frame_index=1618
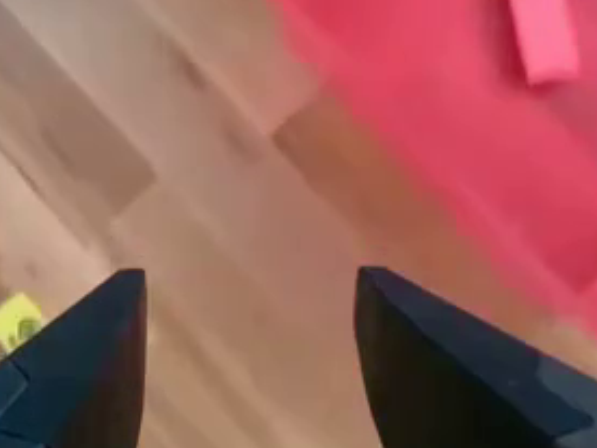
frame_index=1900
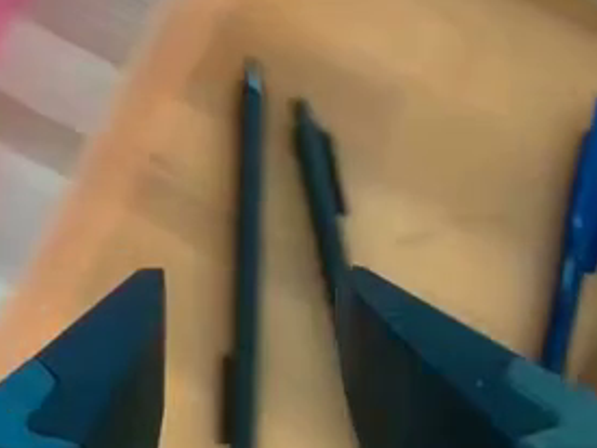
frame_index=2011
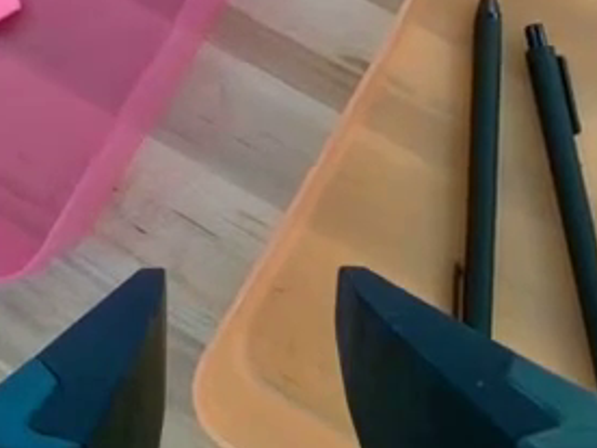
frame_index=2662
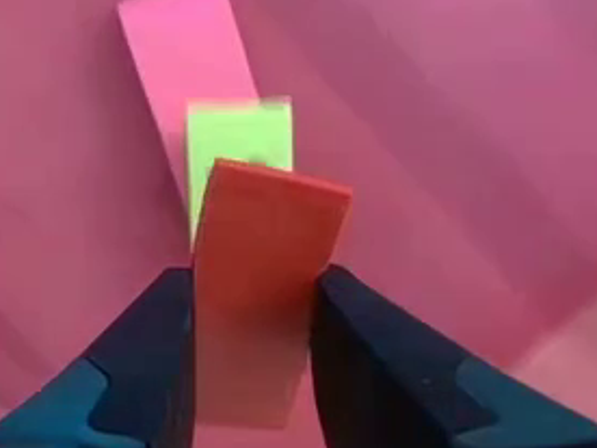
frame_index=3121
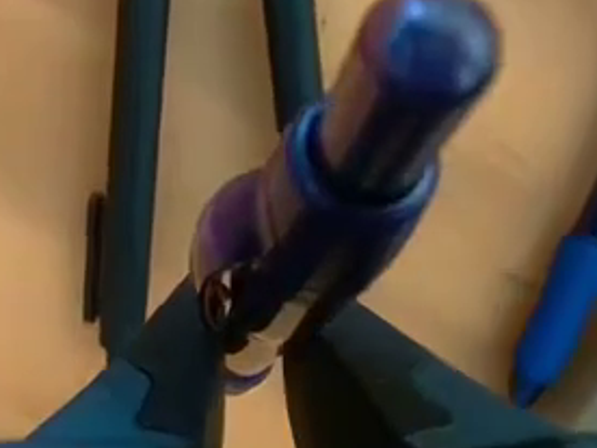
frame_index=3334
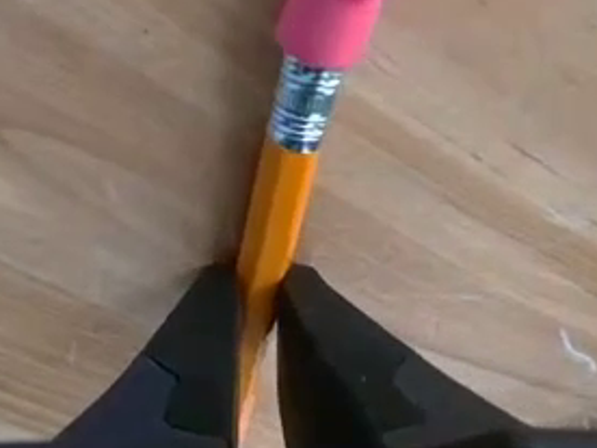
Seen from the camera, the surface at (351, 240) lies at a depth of 0.108 m.
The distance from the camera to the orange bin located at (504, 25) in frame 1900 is 0.260 m.
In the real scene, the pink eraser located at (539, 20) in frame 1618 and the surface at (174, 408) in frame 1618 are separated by 0.218 m, point to point.
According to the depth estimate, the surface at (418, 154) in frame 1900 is 0.259 m from the camera.
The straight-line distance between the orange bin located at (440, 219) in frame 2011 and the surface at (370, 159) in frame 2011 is 0.034 m.
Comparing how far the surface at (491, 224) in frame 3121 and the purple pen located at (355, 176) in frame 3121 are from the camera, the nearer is the purple pen located at (355, 176) in frame 3121.
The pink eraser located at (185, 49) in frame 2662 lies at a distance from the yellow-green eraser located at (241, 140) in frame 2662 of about 0.024 m.
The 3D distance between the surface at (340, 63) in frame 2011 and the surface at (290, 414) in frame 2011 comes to 0.136 m.
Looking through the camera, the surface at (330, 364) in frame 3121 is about 0.081 m away.
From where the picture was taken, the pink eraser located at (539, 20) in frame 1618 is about 0.302 m away.
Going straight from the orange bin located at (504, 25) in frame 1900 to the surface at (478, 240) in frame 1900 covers 0.078 m.
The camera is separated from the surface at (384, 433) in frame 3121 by 0.066 m.
